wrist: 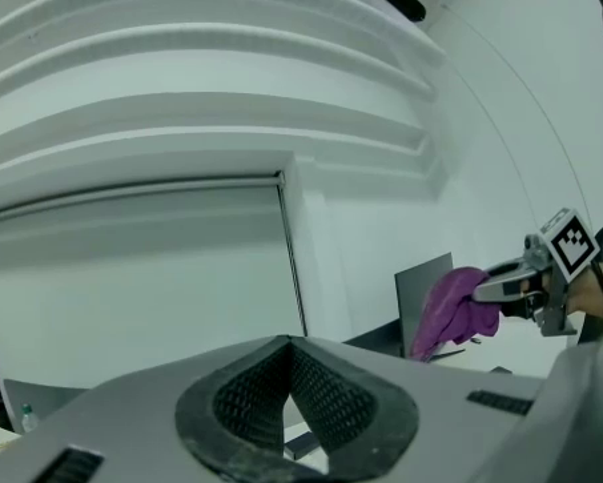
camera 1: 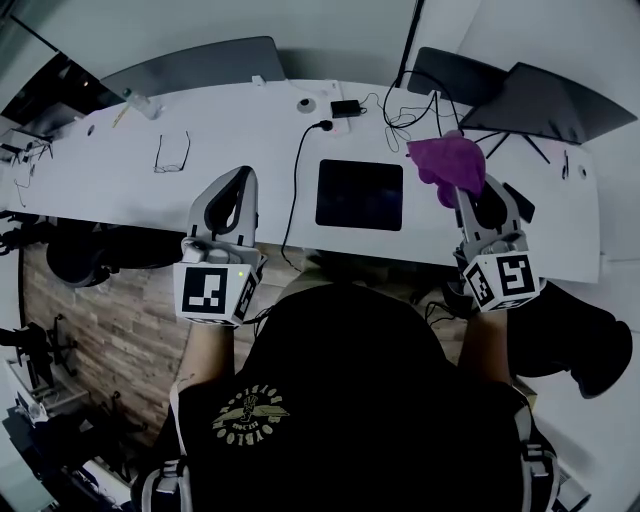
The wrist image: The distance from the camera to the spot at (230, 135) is 72.9 centimeters.
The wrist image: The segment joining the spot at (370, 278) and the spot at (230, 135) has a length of 84.5 centimeters.
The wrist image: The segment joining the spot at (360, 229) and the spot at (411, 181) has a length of 57.9 centimeters.
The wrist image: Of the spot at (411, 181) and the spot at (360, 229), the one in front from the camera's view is the spot at (360, 229).
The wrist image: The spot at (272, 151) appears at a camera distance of 79.5 centimeters.
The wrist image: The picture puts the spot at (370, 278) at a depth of 84.6 centimeters.
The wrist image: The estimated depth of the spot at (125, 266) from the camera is 66.2 centimeters.
